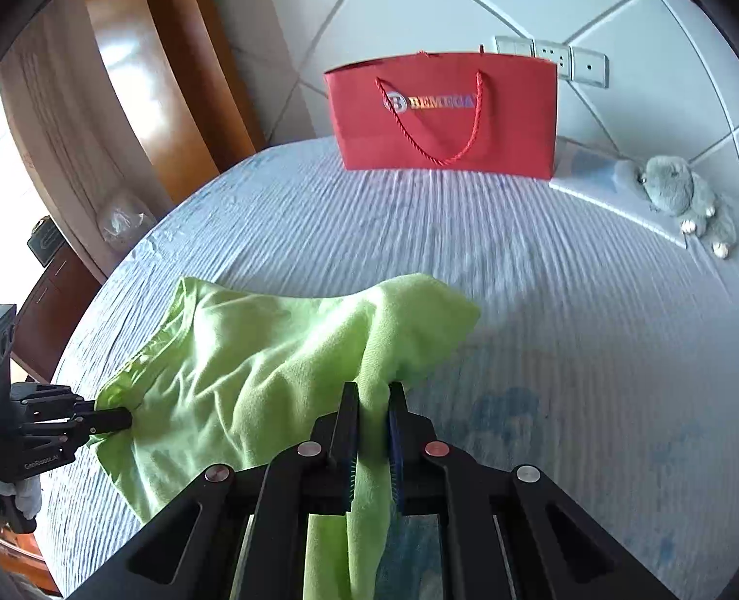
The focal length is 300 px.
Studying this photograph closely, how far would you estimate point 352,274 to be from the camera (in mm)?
251

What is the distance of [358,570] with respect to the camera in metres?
0.085

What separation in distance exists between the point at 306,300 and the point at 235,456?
4.89 inches

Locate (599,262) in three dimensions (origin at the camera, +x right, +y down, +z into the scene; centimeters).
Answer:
(19.8, -3.5, 20.2)

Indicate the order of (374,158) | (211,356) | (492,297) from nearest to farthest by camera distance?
(211,356) → (492,297) → (374,158)

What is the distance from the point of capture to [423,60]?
0.751 feet

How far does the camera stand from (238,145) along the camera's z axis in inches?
26.98

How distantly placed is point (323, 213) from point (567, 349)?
0.278 metres

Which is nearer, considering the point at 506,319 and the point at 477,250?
the point at 506,319

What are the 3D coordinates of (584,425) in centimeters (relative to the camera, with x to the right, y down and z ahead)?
(12.4, 7.1, 12.9)

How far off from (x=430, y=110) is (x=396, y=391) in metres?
0.299

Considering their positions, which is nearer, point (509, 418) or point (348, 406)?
point (348, 406)

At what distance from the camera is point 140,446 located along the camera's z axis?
17.1 centimetres

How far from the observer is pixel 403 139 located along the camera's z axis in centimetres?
32.1

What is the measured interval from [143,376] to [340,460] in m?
0.244

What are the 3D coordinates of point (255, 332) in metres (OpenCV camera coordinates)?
(-0.080, 0.022, 0.199)

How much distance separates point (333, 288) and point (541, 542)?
0.739 ft

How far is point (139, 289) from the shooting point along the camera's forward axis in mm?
340

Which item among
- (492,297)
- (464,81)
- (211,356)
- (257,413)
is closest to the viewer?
(257,413)

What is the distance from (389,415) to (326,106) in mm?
778

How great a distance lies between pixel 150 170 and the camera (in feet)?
3.152

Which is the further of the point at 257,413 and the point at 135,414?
the point at 135,414

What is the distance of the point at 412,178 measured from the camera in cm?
34.3
